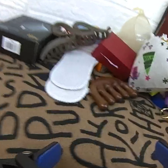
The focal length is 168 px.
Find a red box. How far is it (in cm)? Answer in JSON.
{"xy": [116, 57], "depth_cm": 29.1}
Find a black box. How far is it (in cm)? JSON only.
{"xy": [20, 39], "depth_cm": 22.3}
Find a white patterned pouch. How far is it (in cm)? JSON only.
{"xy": [158, 68], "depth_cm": 26.3}
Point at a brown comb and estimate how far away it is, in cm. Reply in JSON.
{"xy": [111, 92], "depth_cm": 26.6}
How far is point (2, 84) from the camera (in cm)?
19.2
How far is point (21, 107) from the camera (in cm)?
18.2
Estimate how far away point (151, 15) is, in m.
0.368
